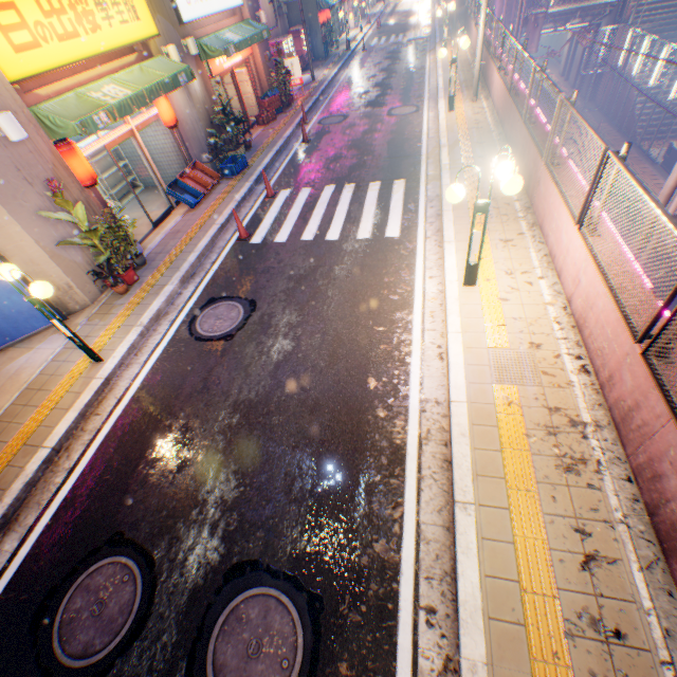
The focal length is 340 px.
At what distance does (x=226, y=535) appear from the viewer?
4.39 metres

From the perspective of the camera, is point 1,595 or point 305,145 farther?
point 305,145

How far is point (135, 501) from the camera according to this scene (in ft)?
16.1

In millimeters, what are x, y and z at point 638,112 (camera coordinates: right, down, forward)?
(18439, -13886, 20812)

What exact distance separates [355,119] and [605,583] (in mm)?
17288

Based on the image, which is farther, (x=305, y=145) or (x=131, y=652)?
(x=305, y=145)

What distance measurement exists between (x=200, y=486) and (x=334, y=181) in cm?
982

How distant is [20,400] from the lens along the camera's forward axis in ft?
20.9

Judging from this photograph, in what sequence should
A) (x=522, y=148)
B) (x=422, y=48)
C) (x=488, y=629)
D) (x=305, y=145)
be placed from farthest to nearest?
1. (x=422, y=48)
2. (x=305, y=145)
3. (x=522, y=148)
4. (x=488, y=629)

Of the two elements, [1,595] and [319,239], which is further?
[319,239]

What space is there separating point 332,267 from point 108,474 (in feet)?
19.0

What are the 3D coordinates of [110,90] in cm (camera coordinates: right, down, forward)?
(-557, -606, 827)

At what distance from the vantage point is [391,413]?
5184 mm

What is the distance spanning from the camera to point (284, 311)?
7.19 metres

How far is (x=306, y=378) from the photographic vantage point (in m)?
5.90

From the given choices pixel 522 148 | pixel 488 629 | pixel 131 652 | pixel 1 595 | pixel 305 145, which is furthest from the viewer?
pixel 305 145

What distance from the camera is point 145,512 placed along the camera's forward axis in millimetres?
4766

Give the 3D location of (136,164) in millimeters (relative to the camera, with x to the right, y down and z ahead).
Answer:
(-7400, -6390, 12430)

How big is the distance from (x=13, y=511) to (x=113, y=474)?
4.63 ft

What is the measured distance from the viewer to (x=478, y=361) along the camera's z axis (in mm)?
5309

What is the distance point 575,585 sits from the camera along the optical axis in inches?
132

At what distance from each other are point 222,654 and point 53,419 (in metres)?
4.82

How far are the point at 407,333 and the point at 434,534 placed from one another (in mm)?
3265
